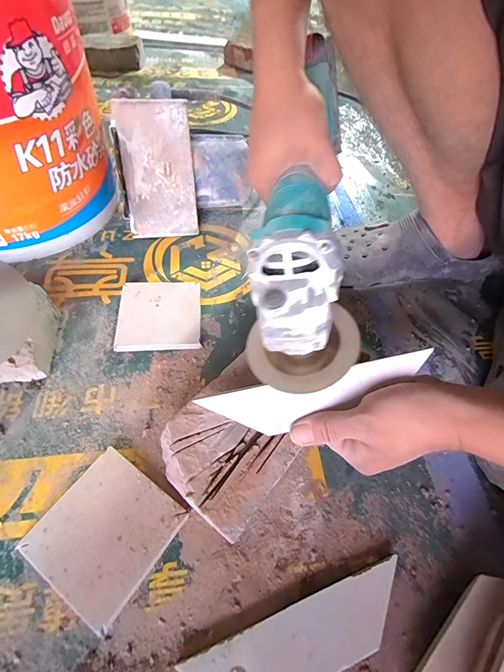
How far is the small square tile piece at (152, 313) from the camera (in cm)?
41.2
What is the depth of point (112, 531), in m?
0.276
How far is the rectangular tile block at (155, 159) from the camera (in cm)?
46.5
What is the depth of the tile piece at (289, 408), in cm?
27.8
